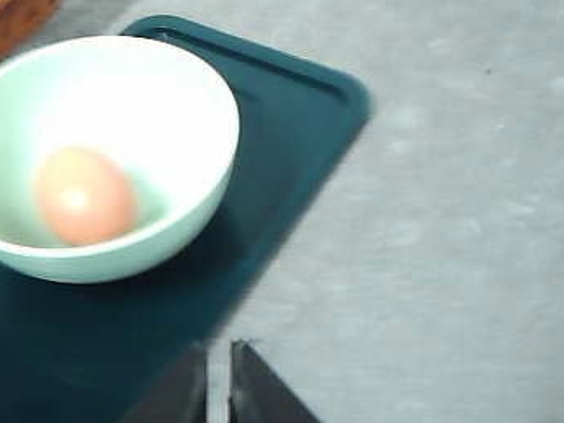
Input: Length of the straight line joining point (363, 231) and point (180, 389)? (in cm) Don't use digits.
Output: Twenty-six centimetres
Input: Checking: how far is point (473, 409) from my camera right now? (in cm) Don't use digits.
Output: Thirty-one centimetres
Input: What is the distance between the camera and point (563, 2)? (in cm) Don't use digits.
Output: Forty-seven centimetres
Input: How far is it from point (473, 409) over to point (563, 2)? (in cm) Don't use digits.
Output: Twenty-eight centimetres
